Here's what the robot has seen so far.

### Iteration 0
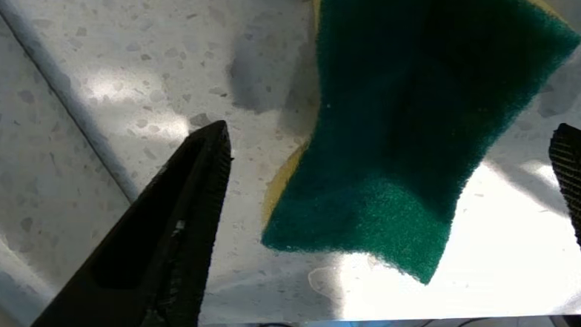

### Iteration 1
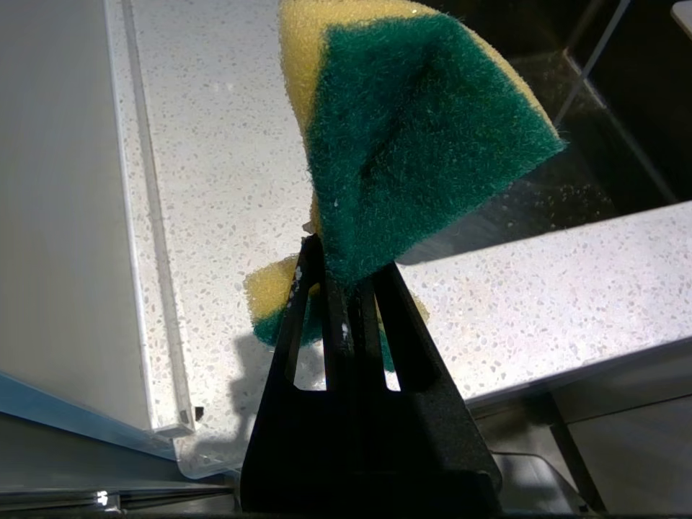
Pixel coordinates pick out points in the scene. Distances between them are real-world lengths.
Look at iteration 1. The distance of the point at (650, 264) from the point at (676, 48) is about 14 inches.
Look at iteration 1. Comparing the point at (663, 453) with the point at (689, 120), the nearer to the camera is the point at (689, 120).
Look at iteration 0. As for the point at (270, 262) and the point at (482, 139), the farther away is the point at (270, 262).
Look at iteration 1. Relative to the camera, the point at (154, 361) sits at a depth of 10 inches.
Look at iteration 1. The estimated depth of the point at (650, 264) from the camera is 15 inches.
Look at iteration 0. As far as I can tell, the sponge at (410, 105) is 4 inches from the camera.
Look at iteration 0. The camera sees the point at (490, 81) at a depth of 4 inches.
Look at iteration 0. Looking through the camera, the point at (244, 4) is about 5 inches away.
